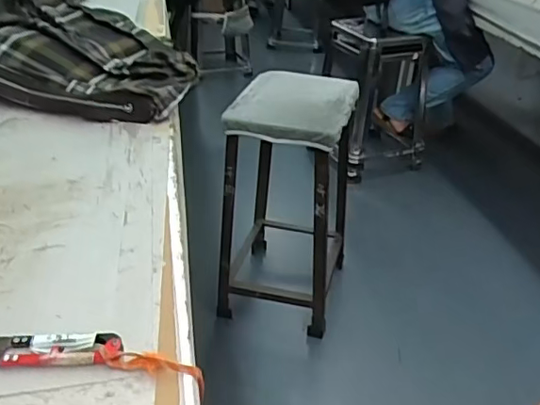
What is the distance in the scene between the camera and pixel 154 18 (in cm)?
100.9

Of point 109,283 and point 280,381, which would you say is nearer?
point 109,283

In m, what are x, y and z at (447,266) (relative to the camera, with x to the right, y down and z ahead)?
(0.583, 0.209, 1.770)

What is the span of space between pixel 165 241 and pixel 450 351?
4.235 ft

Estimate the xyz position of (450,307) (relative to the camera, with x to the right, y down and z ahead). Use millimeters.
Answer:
(554, 322, 1647)

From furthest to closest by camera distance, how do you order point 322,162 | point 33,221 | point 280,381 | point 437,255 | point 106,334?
point 437,255 → point 280,381 → point 322,162 → point 33,221 → point 106,334

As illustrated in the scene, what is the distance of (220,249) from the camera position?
129.9 cm

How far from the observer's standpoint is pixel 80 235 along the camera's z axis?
0.438 meters

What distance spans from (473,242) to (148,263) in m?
1.636

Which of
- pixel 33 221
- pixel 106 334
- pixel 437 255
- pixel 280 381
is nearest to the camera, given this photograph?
pixel 106 334

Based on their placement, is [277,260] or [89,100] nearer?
[89,100]

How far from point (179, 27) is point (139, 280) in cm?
240.4

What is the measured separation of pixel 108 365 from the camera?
1.075 ft

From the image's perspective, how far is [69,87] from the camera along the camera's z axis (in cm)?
63.6

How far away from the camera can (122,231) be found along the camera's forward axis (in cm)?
44.4

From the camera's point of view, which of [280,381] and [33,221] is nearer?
[33,221]

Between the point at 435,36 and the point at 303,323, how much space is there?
3.566ft

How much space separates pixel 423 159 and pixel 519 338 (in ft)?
2.316

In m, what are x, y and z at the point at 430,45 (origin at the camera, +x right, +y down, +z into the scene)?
(0.544, -0.532, 1.828)

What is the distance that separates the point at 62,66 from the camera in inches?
26.71

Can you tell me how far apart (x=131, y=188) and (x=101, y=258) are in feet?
0.339

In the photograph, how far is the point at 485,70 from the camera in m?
1.884

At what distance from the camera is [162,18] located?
3.218 ft
